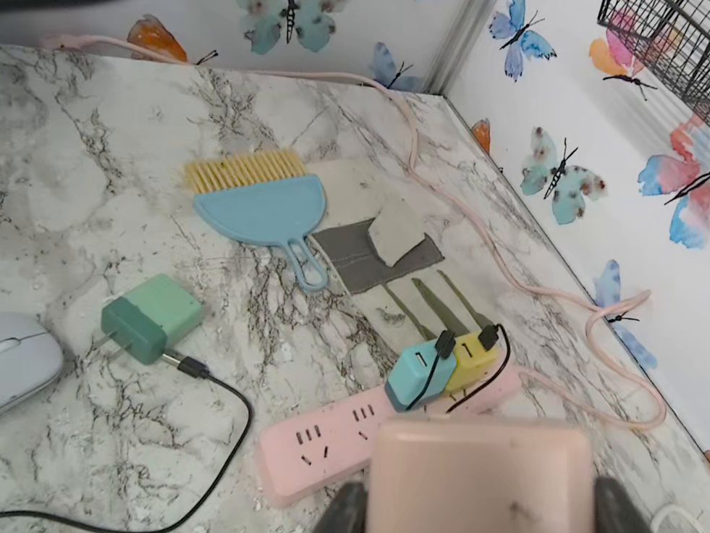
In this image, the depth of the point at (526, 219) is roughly 65 cm.
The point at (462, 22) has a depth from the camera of 74 cm.
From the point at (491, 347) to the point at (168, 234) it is 28 cm.
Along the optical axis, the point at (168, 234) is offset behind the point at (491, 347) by 7 cm.
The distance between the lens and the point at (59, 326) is 38 cm.
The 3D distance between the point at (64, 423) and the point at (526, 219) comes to 54 cm.
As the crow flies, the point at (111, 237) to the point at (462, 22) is 58 cm.
